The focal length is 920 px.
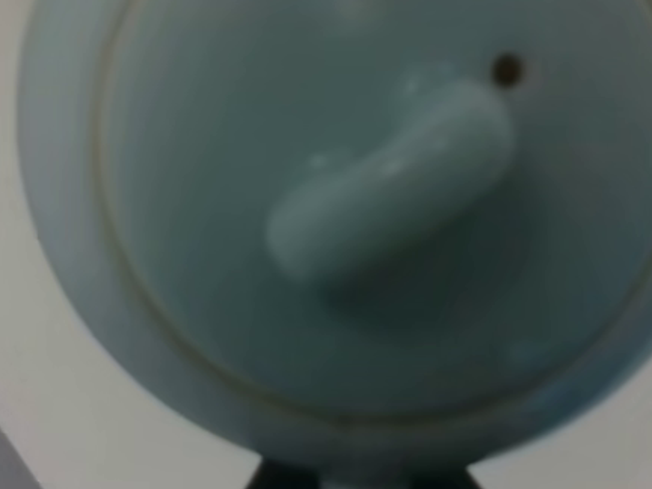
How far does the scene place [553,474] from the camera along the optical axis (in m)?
0.272

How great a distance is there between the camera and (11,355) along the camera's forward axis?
32.5 centimetres

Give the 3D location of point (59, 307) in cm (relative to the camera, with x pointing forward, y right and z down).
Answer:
(30.1, -8.7, 2.0)

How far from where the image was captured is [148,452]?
33.3 centimetres

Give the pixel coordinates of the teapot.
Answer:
[373, 141]

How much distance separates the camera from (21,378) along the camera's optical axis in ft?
1.088

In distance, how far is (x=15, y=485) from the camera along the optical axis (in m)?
0.512

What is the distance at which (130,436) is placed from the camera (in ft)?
1.086

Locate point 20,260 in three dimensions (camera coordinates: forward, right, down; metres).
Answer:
(0.292, -0.097, 0.005)

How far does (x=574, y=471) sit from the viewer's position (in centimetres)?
26.8

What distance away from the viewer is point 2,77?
0.249 meters
